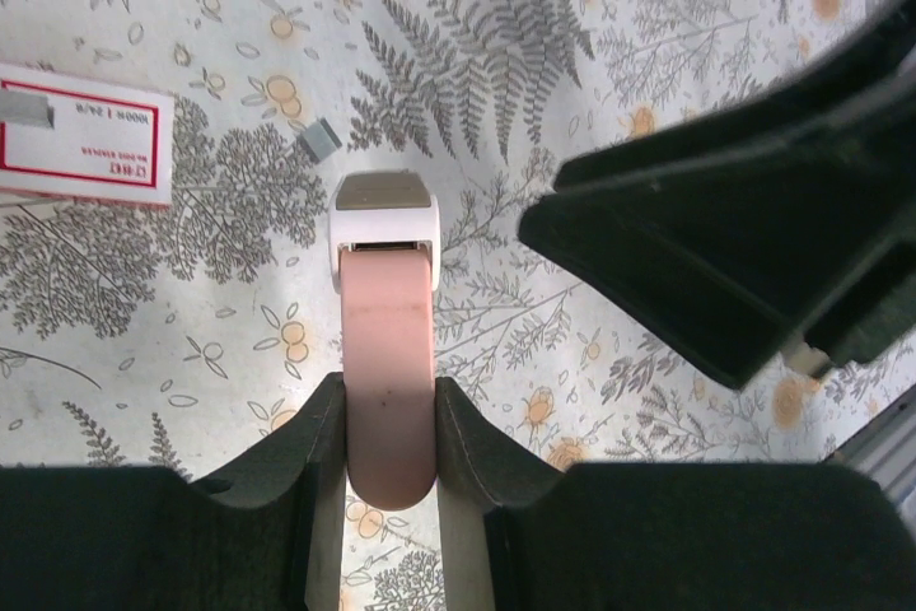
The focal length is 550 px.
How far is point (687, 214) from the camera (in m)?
0.146
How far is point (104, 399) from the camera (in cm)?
18.9
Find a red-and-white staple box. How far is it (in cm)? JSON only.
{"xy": [38, 125], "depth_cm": 16.3}
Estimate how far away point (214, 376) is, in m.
0.206
